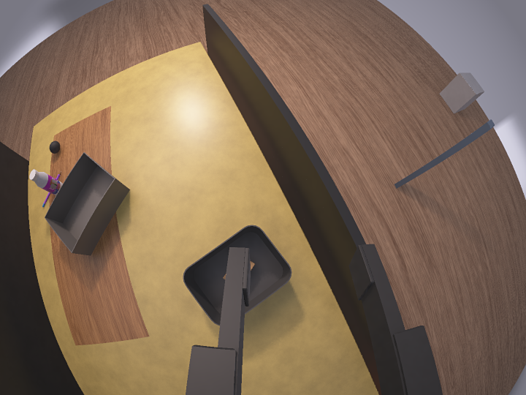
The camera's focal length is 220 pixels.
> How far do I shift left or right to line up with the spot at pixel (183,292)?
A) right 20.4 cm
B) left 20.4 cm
B
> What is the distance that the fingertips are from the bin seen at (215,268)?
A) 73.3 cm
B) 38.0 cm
B
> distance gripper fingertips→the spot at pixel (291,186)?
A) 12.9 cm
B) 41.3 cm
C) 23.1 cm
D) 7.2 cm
B
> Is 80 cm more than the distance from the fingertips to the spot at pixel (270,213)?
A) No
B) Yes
B
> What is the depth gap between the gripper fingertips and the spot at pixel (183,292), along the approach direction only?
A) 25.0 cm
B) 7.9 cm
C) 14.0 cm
C
